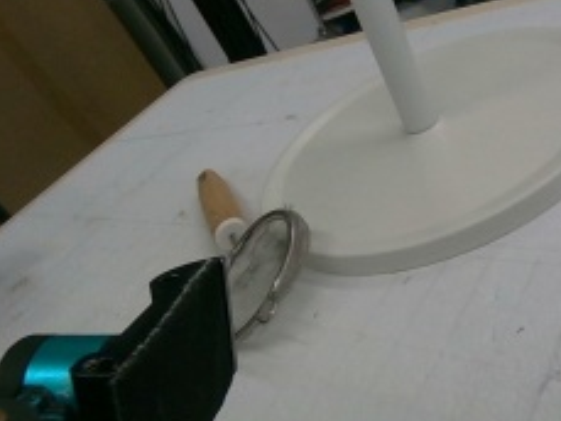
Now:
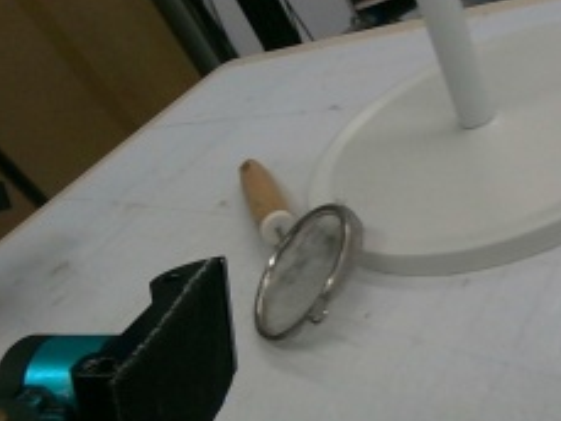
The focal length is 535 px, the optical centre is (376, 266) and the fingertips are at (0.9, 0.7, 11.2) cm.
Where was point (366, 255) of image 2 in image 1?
[313, 257]
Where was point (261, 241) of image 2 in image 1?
[216, 248]
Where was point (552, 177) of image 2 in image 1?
[487, 177]
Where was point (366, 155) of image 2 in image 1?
[317, 162]
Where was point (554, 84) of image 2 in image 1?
[493, 89]
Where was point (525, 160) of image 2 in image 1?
[463, 162]
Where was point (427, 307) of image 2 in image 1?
[370, 304]
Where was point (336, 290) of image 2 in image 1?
[284, 291]
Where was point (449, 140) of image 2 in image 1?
[394, 145]
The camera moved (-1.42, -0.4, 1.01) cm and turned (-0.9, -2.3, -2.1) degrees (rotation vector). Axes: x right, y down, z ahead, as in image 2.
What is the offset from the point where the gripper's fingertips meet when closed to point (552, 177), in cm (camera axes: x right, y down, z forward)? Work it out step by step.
In image 1: (487, 177)
Lens distortion: small
With the camera's turn undone = (487, 177) rotated by (0.9, 2.3, 2.1) degrees = (513, 172)
Disparity in x = 513 − 552 = -39 px
Pixels from centre = 513 − 376 = 137 px
Depth = (focal length × move right − pixels from centre × move ahead) / disparity = (535 × (-1.42) − 137 × 1.01) / (-39) = (-759.7 − 138.37) / (-39) = -898.07 / (-39) = 23.0 cm
Right of the camera = (x − centre x) × depth / focal length = (552 − 376) × 23.0 / 535 = 7.6 cm
Down from the camera = (y − centre y) × depth / focal length = (177 − 266) × 23.0 / 535 = -3.8 cm
Offset = (right, down, depth) − fingertips = (7.6, -3.8, 23.0) − (0.9, 0.7, 11.2) = (6.7, -4.5, 11.8) cm
Between the fingers? no
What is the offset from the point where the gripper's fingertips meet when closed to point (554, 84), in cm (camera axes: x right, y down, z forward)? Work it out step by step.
In image 1: (493, 89)
Lens distortion: small
With the camera's turn undone = (493, 89) rotated by (0.9, 2.3, 2.1) degrees = (523, 83)
Disparity in x = 523 − 554 = -31 px
Pixels from centre = 523 − 376 = 147 px
Depth = (focal length × move right − pixels from centre × move ahead) / disparity = (535 × (-1.42) − 147 × 1.01) / (-31) = (-759.7 − 148.47) / (-31) = -908.17 / (-31) = 29.3 cm
Right of the camera = (x − centre x) × depth / focal length = (554 − 376) × 29.3 / 535 = 9.7 cm
Down from the camera = (y − centre y) × depth / focal length = (84 − 266) × 29.3 / 535 = -10.0 cm
Offset = (right, down, depth) − fingertips = (9.7, -10.0, 29.3) − (0.9, 0.7, 11.2) = (8.8, -10.7, 18.1) cm
Between the fingers? no
